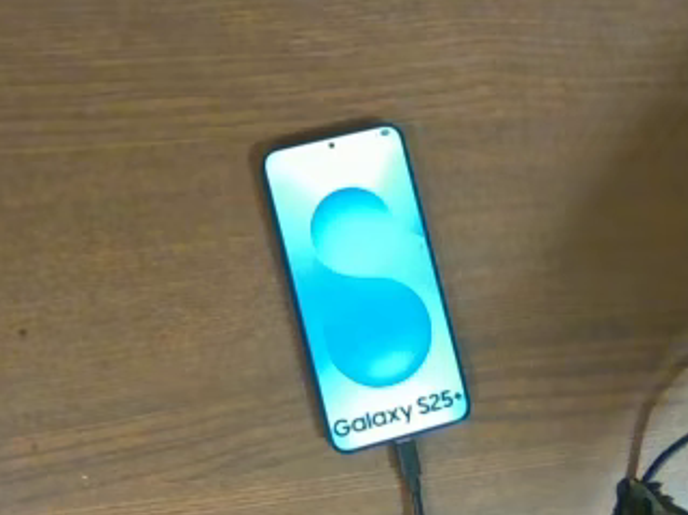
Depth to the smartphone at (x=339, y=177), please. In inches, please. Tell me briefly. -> The distance from the camera to the smartphone at (x=339, y=177) is 14.1 inches.
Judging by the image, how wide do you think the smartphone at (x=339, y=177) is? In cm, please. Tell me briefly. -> The true width of the smartphone at (x=339, y=177) is 7.5 centimetres.
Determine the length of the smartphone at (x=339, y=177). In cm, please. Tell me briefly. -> The longest side of the smartphone at (x=339, y=177) is approximately 15.7 centimetres.
